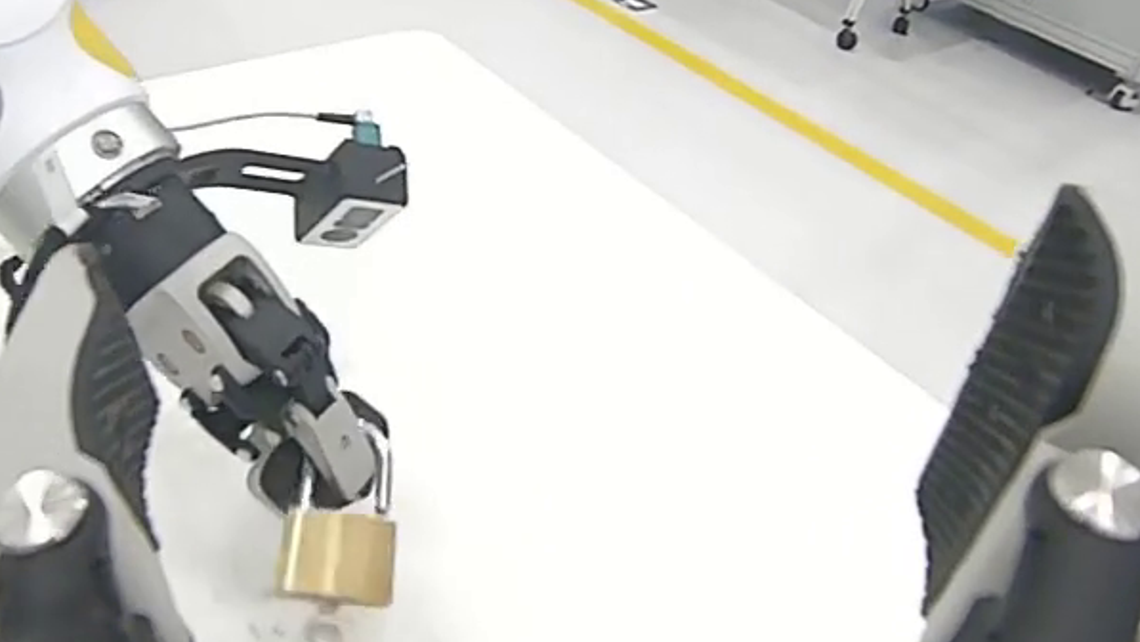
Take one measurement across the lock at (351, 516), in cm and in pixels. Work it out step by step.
Actual size ≈ 4.1 cm
Edges: (290, 512), (391, 519)
Size in pixels = √((391 - 290)² + (519 - 512)²) = 101 px
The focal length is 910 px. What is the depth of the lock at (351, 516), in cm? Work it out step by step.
Distance = focal length × actual size / size in pixels = 910 × 4.1 / 101 = 36.9 cm
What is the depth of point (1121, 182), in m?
2.451
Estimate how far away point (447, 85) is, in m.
0.804
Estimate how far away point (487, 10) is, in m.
2.748
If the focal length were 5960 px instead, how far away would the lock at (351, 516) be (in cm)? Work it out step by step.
Distance = focal length × actual size / size in pixels = 5960 × 4.1 / 101 = 241.9 cm
